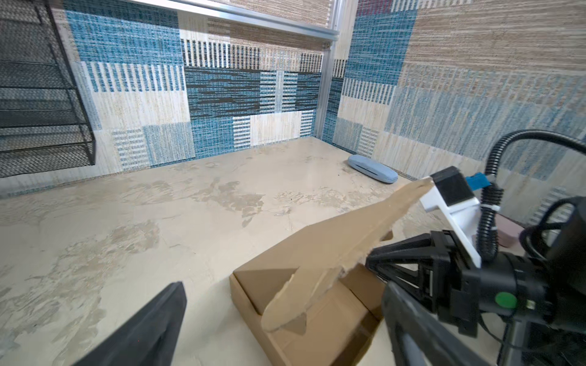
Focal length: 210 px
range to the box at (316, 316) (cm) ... 27.7
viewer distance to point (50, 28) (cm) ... 40.4
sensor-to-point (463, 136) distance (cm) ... 57.3
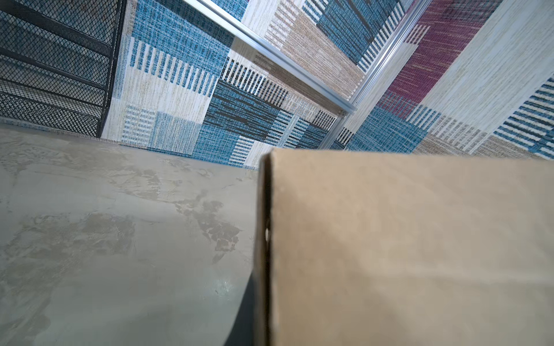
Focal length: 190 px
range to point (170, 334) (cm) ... 27.7
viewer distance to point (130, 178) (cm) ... 45.1
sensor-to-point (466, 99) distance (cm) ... 56.8
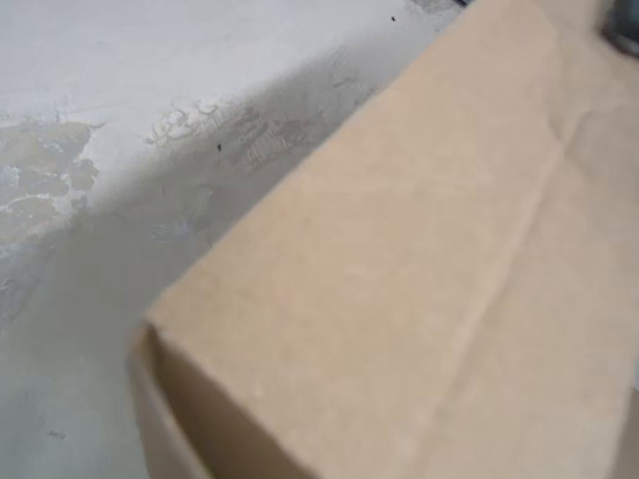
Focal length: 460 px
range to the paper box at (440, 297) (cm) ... 5.8
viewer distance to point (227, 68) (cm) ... 31.0
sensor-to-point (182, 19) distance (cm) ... 32.4
